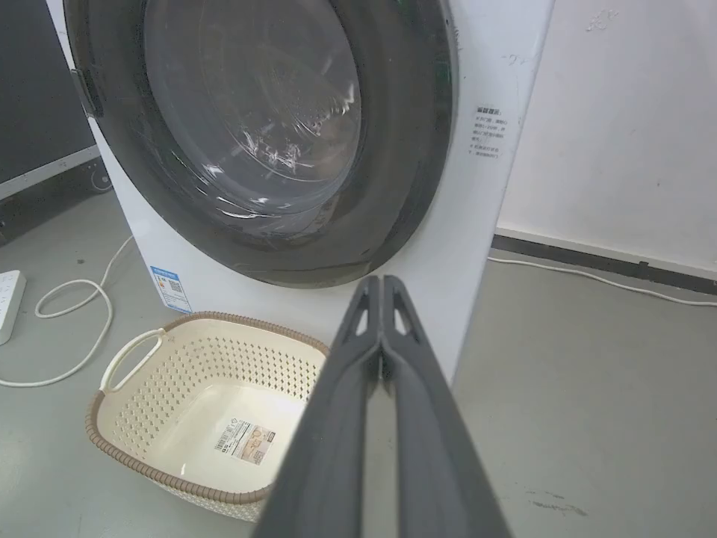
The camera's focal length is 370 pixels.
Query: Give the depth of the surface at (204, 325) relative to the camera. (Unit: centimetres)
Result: Around 60.2 centimetres
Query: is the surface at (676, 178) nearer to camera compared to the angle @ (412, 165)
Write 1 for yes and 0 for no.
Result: 0
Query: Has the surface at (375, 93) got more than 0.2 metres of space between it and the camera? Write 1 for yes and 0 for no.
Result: 1
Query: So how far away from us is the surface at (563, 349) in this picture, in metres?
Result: Around 0.729 metres
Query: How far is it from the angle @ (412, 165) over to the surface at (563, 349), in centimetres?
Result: Around 59.5 centimetres
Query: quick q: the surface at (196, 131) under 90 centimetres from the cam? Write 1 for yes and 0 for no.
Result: 1
